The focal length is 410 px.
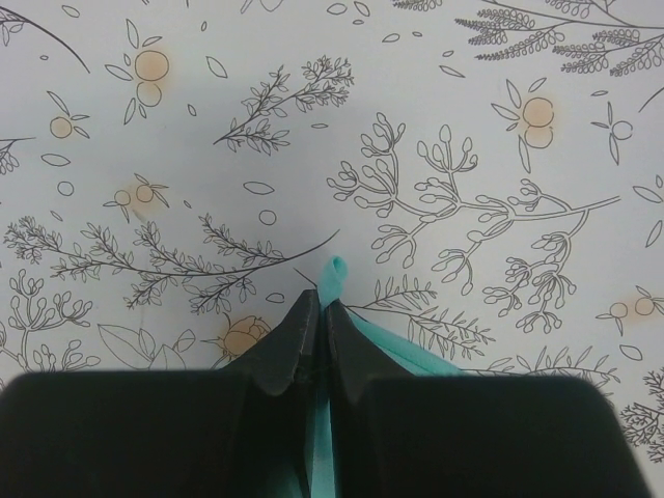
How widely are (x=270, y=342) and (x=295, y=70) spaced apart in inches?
3.87

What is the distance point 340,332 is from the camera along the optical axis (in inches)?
3.99

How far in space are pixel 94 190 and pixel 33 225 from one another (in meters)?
0.030

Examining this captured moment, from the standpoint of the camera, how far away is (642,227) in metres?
0.141

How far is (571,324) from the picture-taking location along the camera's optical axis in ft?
0.483

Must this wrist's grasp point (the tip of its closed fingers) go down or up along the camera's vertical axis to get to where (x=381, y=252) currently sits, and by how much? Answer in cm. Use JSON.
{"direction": "up", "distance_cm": 1.8}

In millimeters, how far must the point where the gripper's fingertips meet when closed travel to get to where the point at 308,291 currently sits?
8

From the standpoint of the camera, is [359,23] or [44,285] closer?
[359,23]

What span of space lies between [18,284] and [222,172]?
3.76 inches

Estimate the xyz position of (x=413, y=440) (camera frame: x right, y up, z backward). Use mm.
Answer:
(7, -14, -29)

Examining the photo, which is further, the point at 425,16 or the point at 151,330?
the point at 151,330

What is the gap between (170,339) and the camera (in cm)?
15.9

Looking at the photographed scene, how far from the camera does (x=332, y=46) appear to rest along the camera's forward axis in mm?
141

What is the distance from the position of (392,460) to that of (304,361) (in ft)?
0.185

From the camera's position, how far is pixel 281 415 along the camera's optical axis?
0.045 m

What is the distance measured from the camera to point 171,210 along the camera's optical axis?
6.00 inches

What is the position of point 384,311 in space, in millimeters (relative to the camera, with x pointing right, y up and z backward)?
(23, -22, -152)

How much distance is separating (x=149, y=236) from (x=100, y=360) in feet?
0.182

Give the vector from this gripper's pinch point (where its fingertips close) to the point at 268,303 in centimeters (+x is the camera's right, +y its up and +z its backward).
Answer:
(-2.0, -0.1, -0.5)

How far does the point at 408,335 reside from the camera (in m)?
0.152

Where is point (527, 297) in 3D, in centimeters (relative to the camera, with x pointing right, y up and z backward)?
(7.4, -1.6, -14.7)

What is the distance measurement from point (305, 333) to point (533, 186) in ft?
0.324

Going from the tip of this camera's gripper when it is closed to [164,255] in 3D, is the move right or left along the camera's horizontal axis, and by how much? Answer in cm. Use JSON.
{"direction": "left", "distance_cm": 5.9}

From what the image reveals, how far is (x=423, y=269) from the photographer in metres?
0.149

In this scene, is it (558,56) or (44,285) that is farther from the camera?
(44,285)
